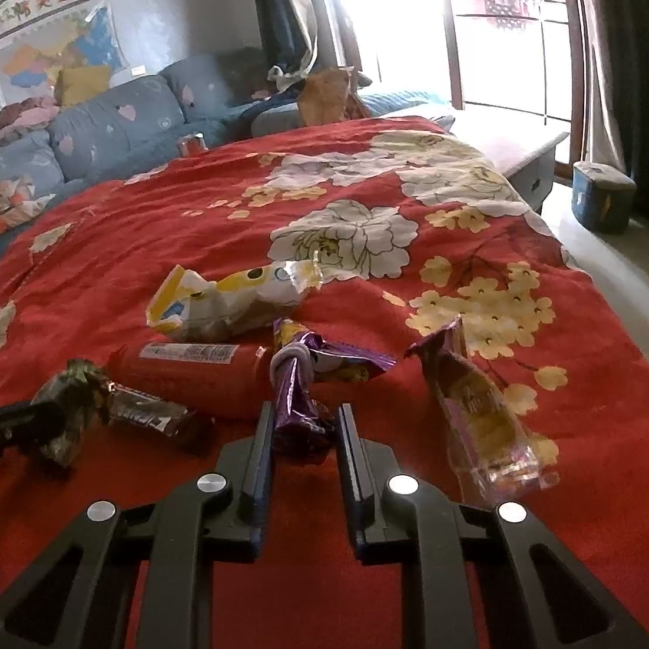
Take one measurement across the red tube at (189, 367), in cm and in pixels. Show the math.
Real size ~ 2.9 cm
Endpoints: (188, 408), (190, 344)
Size in pixels = sqrt((190 - 188)**2 + (408 - 344)**2) = 64 px
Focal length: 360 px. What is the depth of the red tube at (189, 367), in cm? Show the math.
Distance from the camera = focal length * real size / size in pixels = 360 * 2.9 / 64 = 16.3 cm
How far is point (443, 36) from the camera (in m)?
1.580
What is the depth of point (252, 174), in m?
0.431
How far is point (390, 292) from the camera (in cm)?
20.9
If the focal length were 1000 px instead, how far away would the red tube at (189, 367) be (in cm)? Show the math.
Distance from the camera = focal length * real size / size in pixels = 1000 * 2.9 / 64 = 45.3 cm
